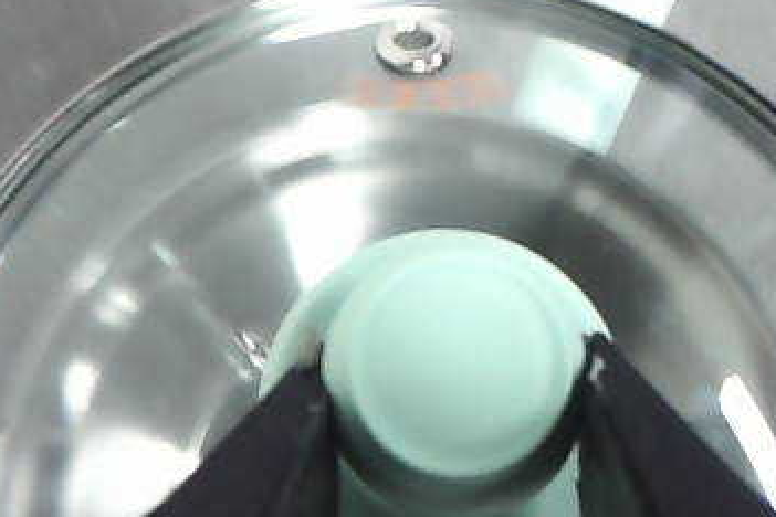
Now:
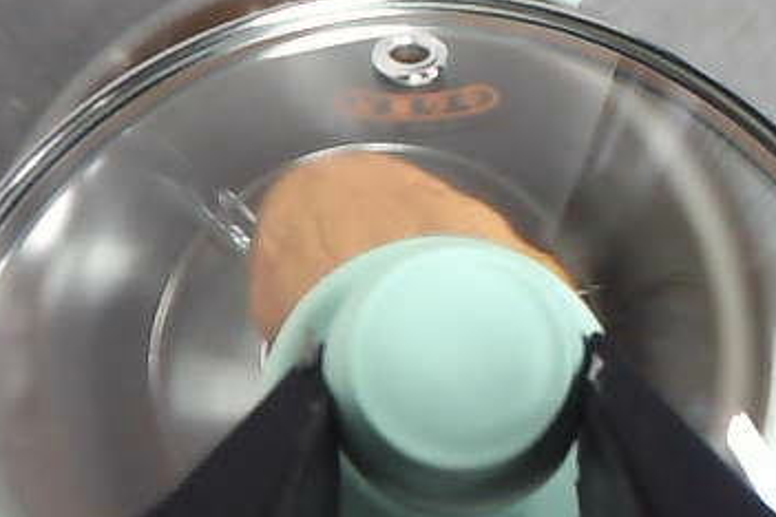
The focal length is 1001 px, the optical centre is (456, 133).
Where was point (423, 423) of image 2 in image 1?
moved
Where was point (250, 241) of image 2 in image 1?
hidden
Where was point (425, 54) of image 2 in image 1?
moved
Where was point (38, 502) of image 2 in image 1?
out of view
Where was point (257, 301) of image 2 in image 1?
hidden
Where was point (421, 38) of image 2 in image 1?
moved
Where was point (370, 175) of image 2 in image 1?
hidden
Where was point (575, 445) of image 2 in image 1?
on the gripper
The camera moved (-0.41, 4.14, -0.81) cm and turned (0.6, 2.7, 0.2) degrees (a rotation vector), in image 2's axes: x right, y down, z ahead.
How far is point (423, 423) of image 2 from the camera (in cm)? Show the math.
In image 1: it moved, so can't triangulate
Estimated depth ≈ 10.7 cm
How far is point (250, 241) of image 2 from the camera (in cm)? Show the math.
In image 1: hidden, so can't triangulate
Estimated depth ≈ 18.8 cm
